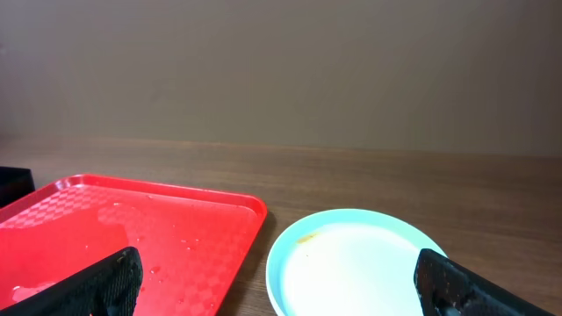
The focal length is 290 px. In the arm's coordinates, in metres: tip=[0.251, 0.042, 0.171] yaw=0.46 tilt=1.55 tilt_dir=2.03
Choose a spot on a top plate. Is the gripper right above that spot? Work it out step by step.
Top plate: at (356, 262)
Spot straight below the gripper: below the image
Gap right in the image ≈ 0.080 m
Gap up in the image ≈ 0.168 m
Image right, in the arm's axes = (cos(yaw), sin(yaw)) = (cos(0.46), sin(0.46)) = (0.896, 0.444)
Image up, in the arm's axes = (-sin(yaw), cos(yaw)) = (-0.444, 0.896)
Move = gap right · image right + gap up · image up = 0.080 · (0.896, 0.444) + 0.168 · (-0.444, 0.896) = (-0.003, 0.186) m
Target = tip + move = (0.251, 0.042) + (-0.003, 0.186) = (0.248, 0.228) m
Distance to move = √((-0.003)² + 0.186²) = 0.186 m
Lined up (within 0.02 m)? 0.186 ≥ 0.02, so no
